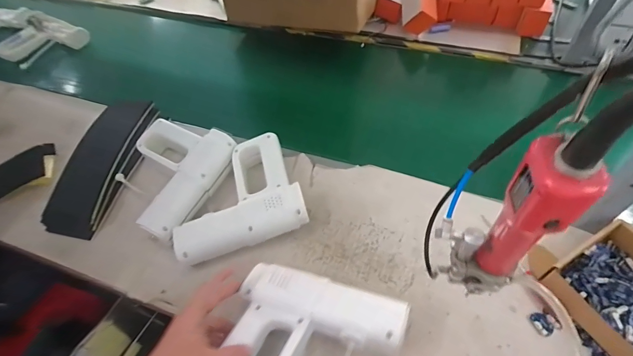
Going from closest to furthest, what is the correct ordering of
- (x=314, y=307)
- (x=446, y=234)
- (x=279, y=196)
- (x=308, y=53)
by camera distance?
(x=446, y=234) < (x=314, y=307) < (x=279, y=196) < (x=308, y=53)

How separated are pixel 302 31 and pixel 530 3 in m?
0.578

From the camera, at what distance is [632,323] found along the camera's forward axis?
427mm

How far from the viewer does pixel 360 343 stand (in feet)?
1.386

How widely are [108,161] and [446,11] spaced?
871 mm

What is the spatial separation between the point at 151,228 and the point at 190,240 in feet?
0.239

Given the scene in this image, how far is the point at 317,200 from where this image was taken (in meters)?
0.619

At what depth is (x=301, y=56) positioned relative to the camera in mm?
1042

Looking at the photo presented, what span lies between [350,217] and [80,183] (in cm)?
49.3

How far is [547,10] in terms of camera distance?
0.831m

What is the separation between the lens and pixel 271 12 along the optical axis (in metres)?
0.911

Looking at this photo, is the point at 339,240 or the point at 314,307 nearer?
the point at 314,307

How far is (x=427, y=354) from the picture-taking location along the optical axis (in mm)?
471

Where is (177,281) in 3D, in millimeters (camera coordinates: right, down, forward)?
(-217, 161, 545)

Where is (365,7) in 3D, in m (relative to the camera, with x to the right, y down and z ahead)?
(0.125, -0.436, 0.893)

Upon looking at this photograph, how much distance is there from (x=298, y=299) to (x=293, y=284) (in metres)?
0.022

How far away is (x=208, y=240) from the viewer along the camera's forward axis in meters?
0.529

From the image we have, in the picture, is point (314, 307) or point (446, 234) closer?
point (446, 234)

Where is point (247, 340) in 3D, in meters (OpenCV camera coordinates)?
(-0.085, 0.200, 0.429)

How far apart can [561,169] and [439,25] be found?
819 mm

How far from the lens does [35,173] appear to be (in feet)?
2.284

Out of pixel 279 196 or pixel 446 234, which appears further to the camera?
pixel 279 196

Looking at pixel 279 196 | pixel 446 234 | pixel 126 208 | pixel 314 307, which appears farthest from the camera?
pixel 126 208
